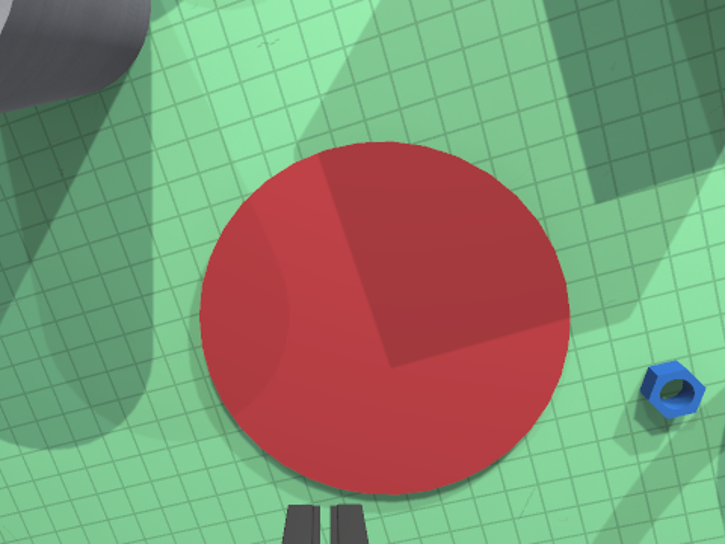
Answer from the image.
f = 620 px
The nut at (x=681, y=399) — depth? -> about 175mm
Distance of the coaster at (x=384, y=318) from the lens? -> about 173mm
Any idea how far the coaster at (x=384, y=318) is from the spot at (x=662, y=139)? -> about 84mm
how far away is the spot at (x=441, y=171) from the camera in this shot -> about 163mm
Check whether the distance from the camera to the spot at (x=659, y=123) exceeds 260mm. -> no
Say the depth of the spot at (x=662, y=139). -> about 163mm
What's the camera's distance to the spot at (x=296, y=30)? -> about 161mm
